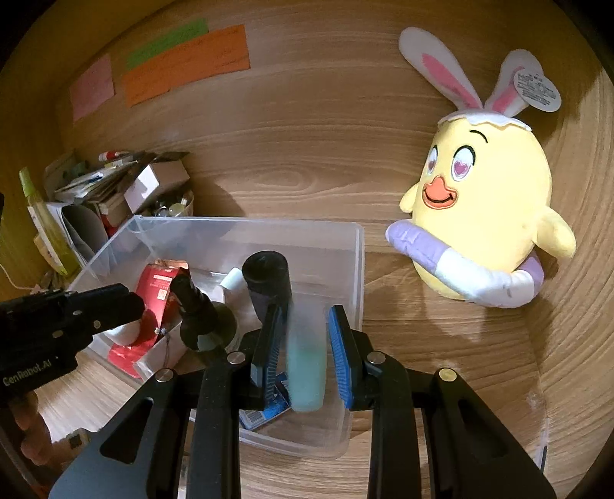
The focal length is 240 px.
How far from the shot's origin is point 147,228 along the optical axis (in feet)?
0.765

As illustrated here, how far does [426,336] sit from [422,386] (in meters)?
0.136

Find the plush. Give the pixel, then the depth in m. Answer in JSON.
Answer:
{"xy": [483, 215], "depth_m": 0.130}

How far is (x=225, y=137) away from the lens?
0.884 ft

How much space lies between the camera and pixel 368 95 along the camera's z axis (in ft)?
0.693

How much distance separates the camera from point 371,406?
64 millimetres

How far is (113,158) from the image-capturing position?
0.276 meters

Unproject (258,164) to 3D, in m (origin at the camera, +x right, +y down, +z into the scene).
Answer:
(-0.057, -0.118, 0.290)

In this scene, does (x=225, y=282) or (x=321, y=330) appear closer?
(x=321, y=330)

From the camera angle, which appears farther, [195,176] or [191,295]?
[195,176]

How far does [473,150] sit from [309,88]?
184 millimetres

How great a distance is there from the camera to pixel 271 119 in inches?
9.79

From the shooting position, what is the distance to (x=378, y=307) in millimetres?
212

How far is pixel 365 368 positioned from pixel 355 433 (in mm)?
101

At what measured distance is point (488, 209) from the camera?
12.7cm

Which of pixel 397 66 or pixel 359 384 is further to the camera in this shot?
pixel 397 66

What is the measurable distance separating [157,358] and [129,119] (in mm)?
347

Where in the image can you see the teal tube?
[305, 369]

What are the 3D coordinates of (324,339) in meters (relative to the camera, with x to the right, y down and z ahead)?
(0.012, 0.047, 0.125)
